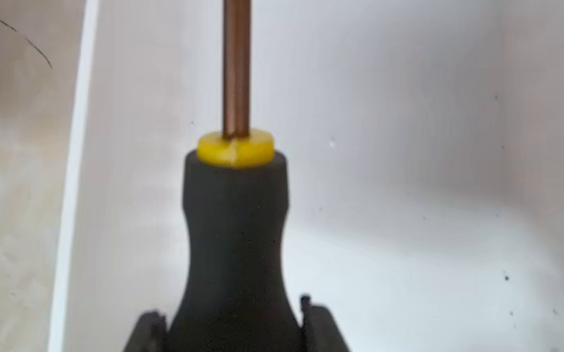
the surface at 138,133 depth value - 7.4 inches
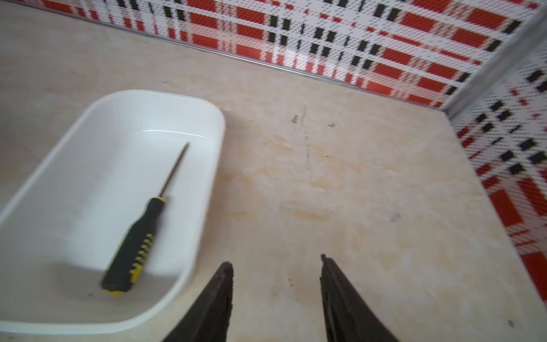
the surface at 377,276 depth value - 9.5 inches
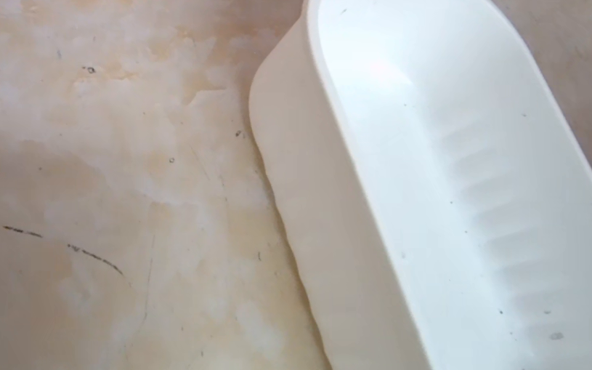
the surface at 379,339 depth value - 7.4 inches
